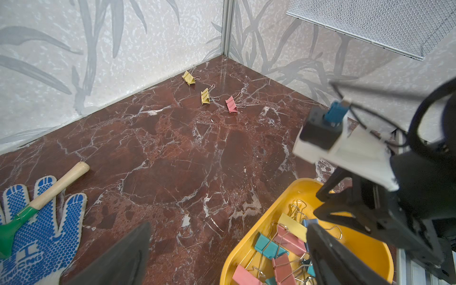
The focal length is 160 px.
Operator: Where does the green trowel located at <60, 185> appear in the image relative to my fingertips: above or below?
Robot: above
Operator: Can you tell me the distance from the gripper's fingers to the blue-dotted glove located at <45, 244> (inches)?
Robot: roughly 12.7 in
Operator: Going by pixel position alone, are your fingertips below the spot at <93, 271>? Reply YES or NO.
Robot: NO
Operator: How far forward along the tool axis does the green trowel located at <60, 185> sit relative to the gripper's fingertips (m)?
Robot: roughly 0.158 m
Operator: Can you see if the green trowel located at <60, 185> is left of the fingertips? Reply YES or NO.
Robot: YES
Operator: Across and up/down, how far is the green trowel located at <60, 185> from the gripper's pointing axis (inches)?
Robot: 11.6 in left, 4.2 in down
